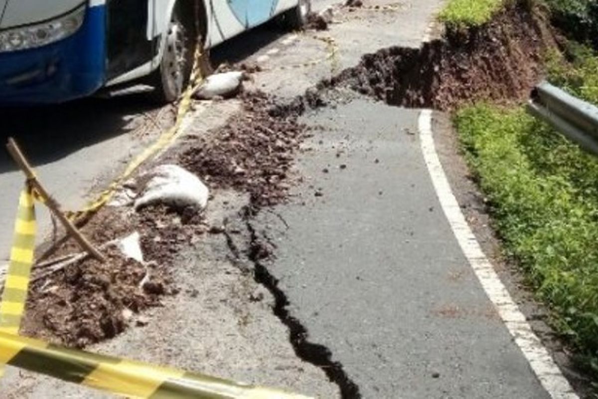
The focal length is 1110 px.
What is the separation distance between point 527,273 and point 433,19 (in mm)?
9062

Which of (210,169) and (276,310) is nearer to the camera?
(276,310)

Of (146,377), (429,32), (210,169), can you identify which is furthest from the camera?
(429,32)

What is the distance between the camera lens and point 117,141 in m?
8.68

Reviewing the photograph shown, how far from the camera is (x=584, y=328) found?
5266mm

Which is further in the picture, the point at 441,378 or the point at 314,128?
the point at 314,128

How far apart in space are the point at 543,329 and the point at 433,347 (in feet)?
2.09

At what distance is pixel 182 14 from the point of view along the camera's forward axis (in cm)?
993

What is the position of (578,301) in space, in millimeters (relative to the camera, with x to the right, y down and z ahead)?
(1409, 513, 5566)

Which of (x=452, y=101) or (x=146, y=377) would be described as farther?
(x=452, y=101)

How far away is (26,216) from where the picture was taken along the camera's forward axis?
5469mm

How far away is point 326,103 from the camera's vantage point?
10133 millimetres

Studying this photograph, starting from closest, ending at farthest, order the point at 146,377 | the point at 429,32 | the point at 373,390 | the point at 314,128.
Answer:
the point at 146,377 < the point at 373,390 < the point at 314,128 < the point at 429,32

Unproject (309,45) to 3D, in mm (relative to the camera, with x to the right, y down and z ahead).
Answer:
(119, -1790, 12828)

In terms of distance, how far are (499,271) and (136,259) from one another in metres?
1.99

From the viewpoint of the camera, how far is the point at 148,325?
5199 mm

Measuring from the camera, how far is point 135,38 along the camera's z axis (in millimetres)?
8797

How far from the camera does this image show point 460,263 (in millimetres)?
6184

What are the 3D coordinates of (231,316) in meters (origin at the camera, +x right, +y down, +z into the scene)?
(-0.32, 0.57, 5.36)

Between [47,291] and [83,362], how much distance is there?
2.14 metres

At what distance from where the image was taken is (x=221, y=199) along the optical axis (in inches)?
277

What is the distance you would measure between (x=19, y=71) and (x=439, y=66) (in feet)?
22.2

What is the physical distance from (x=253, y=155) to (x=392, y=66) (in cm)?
460
